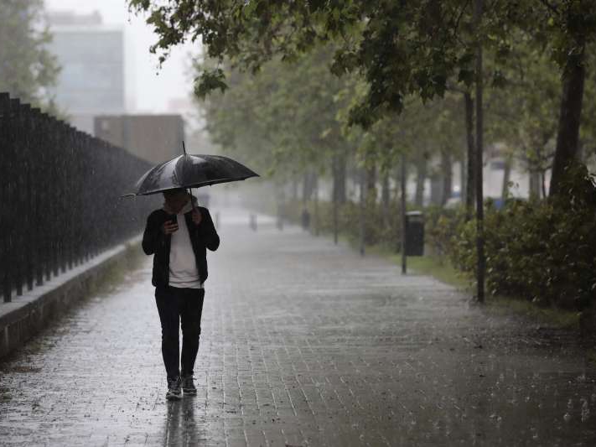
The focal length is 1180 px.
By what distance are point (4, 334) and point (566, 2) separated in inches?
247

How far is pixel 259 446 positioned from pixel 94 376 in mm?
3158

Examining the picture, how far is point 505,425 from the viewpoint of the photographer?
751 cm

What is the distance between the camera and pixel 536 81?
25.8 metres

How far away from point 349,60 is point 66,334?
14.0 feet

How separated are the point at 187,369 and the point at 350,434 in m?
1.88

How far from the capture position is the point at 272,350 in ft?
37.3

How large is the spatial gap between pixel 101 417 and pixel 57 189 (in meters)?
7.96

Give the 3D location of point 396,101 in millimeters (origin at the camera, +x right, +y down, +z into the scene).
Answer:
(998, -1245, 11976)

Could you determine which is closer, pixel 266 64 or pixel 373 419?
pixel 373 419

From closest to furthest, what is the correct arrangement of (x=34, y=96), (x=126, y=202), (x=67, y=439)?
(x=67, y=439), (x=126, y=202), (x=34, y=96)

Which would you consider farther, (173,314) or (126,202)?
(126,202)

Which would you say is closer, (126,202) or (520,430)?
(520,430)

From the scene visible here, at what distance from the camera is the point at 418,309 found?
15499 mm

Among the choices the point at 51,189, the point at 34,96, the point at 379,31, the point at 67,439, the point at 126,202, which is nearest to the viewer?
the point at 67,439

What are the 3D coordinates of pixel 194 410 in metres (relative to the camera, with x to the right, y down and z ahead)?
(-0.71, 1.29, 8.09)

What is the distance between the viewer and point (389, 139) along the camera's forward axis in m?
23.9

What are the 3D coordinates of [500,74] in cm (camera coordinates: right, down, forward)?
(267, -197, 1551)

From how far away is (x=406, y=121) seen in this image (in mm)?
26234

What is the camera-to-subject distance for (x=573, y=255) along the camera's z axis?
12054 mm

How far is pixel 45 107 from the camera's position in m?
53.2

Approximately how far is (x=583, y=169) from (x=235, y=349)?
404cm

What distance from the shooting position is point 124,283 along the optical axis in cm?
2052
